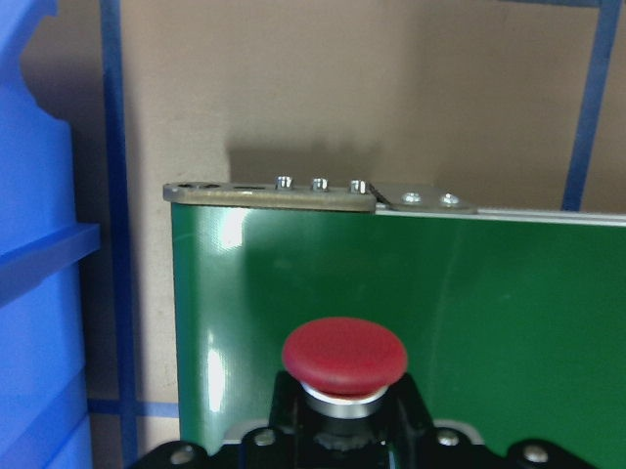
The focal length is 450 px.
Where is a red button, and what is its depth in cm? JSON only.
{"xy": [342, 356], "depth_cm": 14.1}
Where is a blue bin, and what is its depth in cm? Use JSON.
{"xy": [44, 422], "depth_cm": 22.1}
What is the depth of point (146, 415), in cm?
27.5
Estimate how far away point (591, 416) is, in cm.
19.5
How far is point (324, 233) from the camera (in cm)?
17.5
